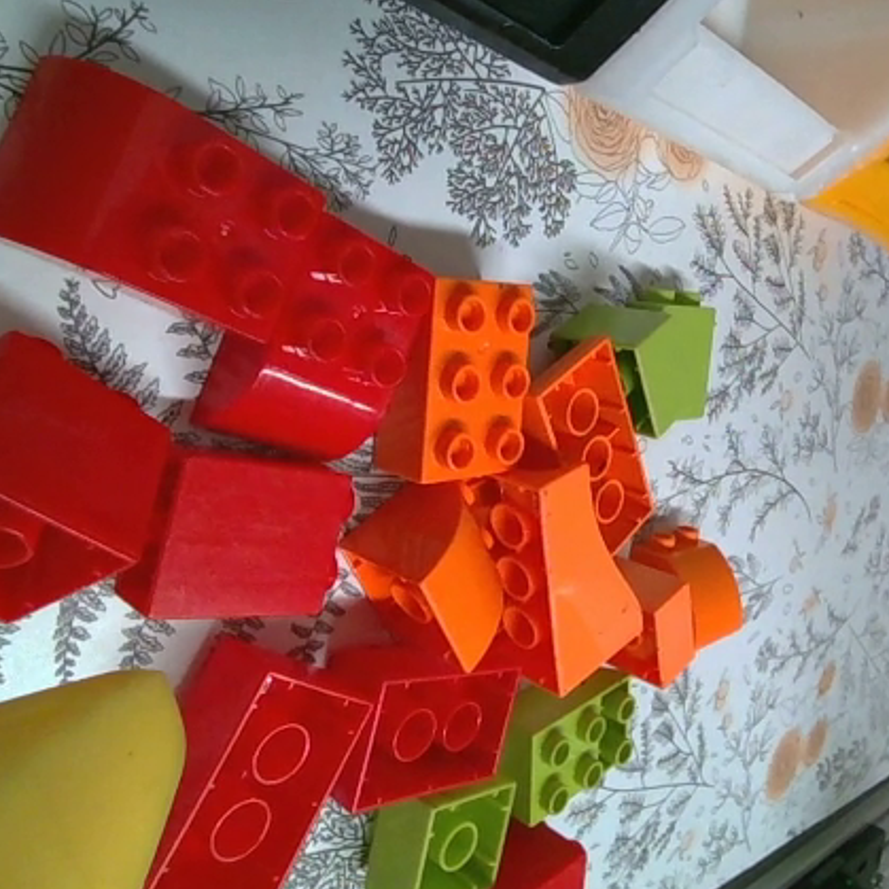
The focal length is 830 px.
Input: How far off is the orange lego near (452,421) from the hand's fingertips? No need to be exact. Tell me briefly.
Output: My estimate: 11 cm.
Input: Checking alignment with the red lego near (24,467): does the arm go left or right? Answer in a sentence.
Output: The answer is left.
